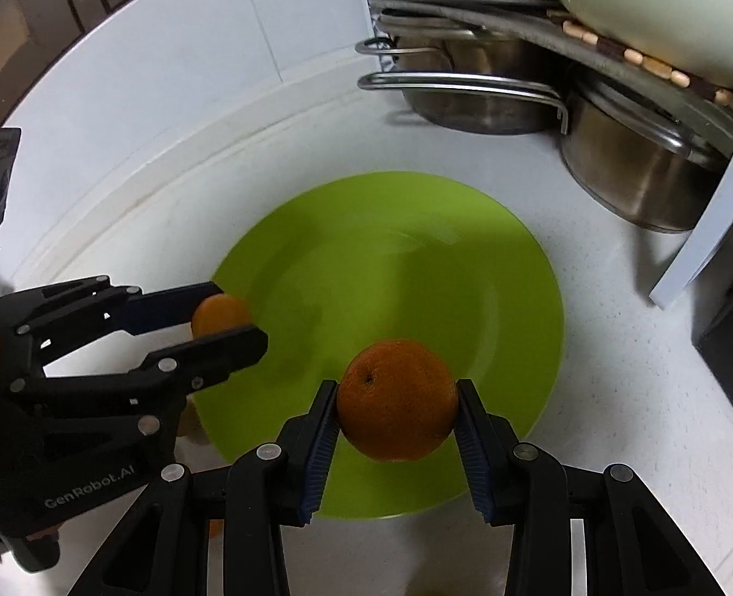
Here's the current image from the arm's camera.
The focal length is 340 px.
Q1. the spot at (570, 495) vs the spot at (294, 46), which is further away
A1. the spot at (294, 46)

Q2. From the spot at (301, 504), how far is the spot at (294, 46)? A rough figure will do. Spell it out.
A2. forty-four centimetres

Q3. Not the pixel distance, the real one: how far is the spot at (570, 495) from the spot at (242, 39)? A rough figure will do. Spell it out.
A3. forty-six centimetres

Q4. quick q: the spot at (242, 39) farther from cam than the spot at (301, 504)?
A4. yep

